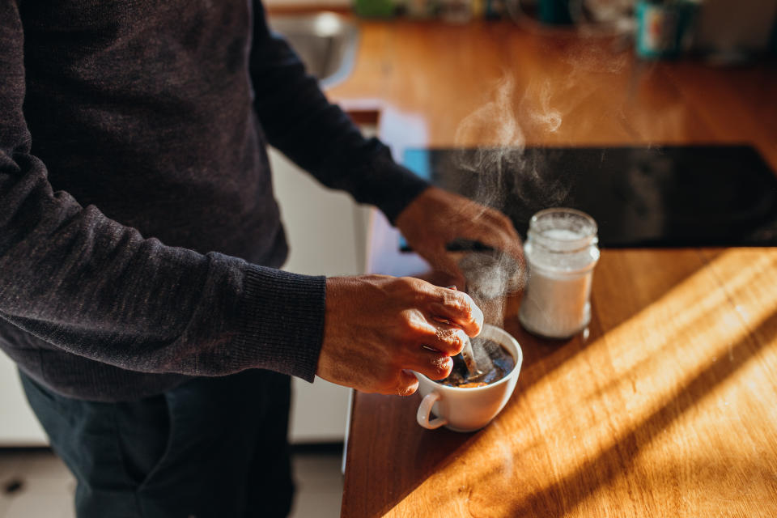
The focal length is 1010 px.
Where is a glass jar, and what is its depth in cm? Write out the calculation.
Position in the image: (558, 273)
Edge pixels: (552, 337), (566, 210)
Span in pixels = sqrt((566 - 552)**2 + (337 - 210)**2) = 128 px
Actual span ~ 12.9 cm
Distance from the camera = focal length * actual span / span in pixels = 1010 * 12.9 / 128 = 101.8 cm
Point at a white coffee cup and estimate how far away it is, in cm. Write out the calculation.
Position in the image: (469, 399)
Edge pixels: (424, 427), (522, 353)
Span in pixels = sqrt((522 - 424)**2 + (427 - 353)**2) = 123 px
Actual span ~ 11.1 cm
Distance from the camera = focal length * actual span / span in pixels = 1010 * 11.1 / 123 = 91.1 cm
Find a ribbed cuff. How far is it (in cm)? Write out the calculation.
Position in the image: (282, 320)
Edge pixels: (273, 269), (291, 375)
Span in pixels = sqrt((291 - 273)**2 + (375 - 269)**2) = 108 px
Actual span ~ 9.1 cm
Distance from the camera = focal length * actual span / span in pixels = 1010 * 9.1 / 108 = 85.1 cm
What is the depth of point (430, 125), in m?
1.489
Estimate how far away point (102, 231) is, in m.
0.843
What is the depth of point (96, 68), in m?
0.915
